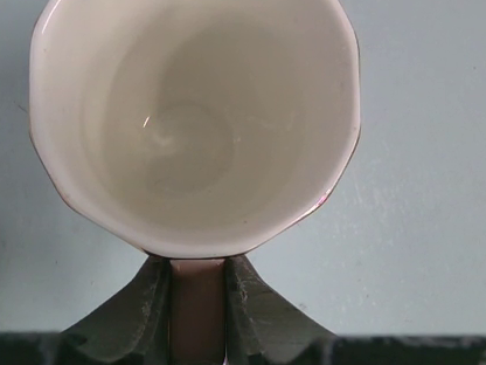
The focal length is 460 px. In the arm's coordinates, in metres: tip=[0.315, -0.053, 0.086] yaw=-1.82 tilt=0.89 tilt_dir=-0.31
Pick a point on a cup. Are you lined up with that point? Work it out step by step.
Cup: at (195, 115)
Where the gripper would land if lowered vertically: (200, 255)
Offset right in the image ≈ 0.002 m
Offset up in the image ≈ 0.057 m
Image right, in the arm's axes = (cos(yaw), sin(yaw)) = (cos(-1.82), sin(-1.82)) = (-0.247, -0.969)
Image up, in the arm's axes = (-sin(yaw), cos(yaw)) = (0.969, -0.247)
Move = offset right × image right + offset up × image up = 0.002 × (-0.247, -0.969) + 0.057 × (0.969, -0.247) = (0.055, -0.016) m
Target = tip + move = (0.315, -0.053) + (0.055, -0.016) = (0.370, -0.069) m
Length of the move = √(0.055² + (-0.016)²) = 0.057 m
Lined up (within 0.02 m)? 0.057 ≥ 0.02, so no
